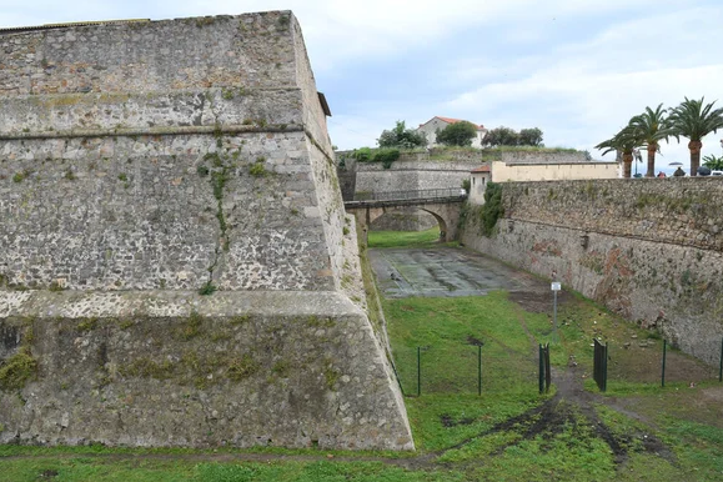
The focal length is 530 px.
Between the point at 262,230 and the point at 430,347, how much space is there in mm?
7225

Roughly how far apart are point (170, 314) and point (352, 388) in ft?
11.1

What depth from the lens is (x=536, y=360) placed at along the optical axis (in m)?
14.1

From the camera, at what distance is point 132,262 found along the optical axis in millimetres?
9804

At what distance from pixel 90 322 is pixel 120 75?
4.66m

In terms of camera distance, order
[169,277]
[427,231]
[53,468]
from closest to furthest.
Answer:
[53,468], [169,277], [427,231]

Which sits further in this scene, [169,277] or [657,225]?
[657,225]

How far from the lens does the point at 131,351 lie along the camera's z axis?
29.7ft

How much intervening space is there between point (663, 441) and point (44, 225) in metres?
12.0

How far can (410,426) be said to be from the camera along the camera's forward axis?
364 inches

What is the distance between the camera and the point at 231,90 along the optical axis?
32.8ft

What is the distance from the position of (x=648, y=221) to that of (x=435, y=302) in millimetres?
7865

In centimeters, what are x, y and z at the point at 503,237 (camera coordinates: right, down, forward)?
(843, -19, 3154)

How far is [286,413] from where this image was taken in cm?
871

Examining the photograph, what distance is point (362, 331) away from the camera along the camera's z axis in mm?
8898

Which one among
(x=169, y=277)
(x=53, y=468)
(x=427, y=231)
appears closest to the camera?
(x=53, y=468)

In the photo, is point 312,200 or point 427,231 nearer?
point 312,200

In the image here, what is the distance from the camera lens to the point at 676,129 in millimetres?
22602

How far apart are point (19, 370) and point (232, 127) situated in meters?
5.59

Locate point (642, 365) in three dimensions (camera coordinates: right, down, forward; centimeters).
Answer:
(719, 318, 1365)

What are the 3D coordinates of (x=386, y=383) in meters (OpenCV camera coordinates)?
(0.41, 2.33, 8.69)

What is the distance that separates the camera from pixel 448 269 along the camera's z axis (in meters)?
29.3
